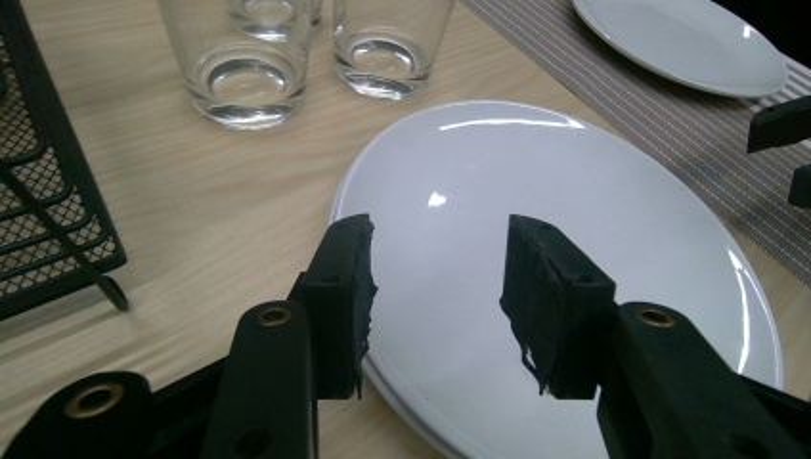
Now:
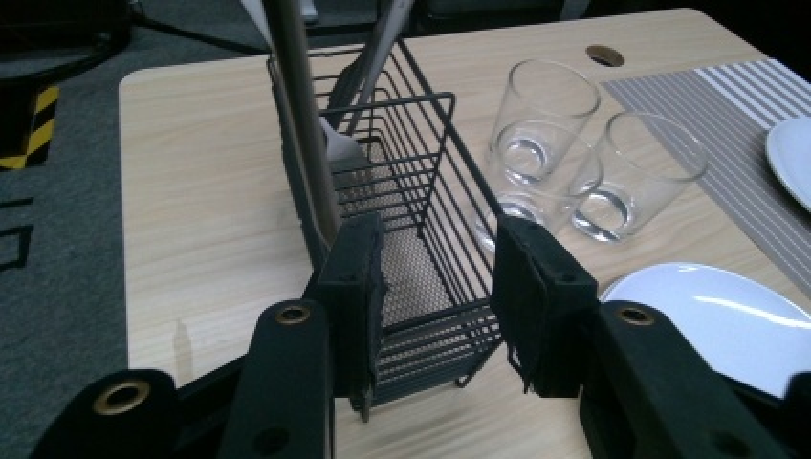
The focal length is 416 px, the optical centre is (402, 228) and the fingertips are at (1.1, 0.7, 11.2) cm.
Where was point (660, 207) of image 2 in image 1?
[438, 36]
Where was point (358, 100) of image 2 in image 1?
out of view
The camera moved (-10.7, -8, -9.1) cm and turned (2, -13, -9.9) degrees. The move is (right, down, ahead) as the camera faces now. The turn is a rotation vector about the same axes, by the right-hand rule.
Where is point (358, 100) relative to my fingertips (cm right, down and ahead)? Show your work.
Match in image 1: out of view, so can't triangulate
Depth: about 26.9 cm
Right of the camera = (x - centre x) * depth / focal length = (358 - 402) * 26.9 / 416 = -2.8 cm
Down from the camera = (y - centre y) * depth / focal length = (100 - 228) * 26.9 / 416 = -8.3 cm
From the fingertips = (right, down, depth) - fingertips = (-2.8, -8.3, 26.9) - (1.1, 0.7, 11.2) = (-3.9, -9.0, 15.7) cm
Would the fingertips close on that exact spot? no
